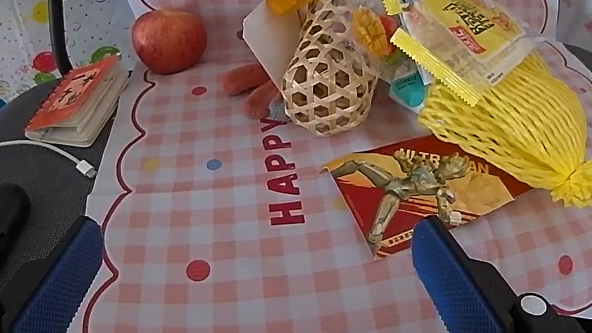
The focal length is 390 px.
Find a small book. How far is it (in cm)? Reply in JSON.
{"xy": [80, 105], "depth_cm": 32.9}
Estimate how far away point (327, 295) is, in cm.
20.8
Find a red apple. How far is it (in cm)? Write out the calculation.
Position in the image: (168, 39)
Edge pixels: (132, 41), (206, 41)
Size in the image = 206 - 132 = 74 px
Physical size ≈ 7.9 cm
Distance from the camera = focal length · physical size / size in the image = 390 · 7.9 / 74 = 41.6 cm
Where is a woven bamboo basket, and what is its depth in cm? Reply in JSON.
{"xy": [330, 79], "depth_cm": 25.9}
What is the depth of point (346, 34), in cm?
28.1
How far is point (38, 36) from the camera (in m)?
0.551
